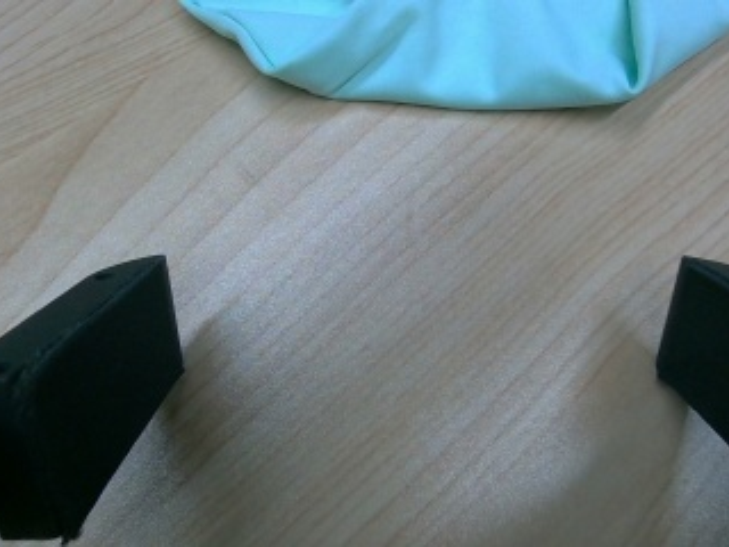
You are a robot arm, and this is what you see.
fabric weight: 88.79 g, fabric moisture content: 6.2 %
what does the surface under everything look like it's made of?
it looks like wood, or something with a wood-grain finish.
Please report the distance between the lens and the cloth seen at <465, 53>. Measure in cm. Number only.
11.9
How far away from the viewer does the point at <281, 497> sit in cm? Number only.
8.7
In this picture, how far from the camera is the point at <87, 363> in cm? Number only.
6.2
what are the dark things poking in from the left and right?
the gripper's fingers
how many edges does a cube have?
12 edges
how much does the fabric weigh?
88.79 g
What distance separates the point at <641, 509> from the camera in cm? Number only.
8.4
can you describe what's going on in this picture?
it's a close view of a pale, wood-grain surface with a smooth light turquoise piece of fabric at the top edge. two black gripper fingers poke in from the left and right sides, and there's nothing between them.
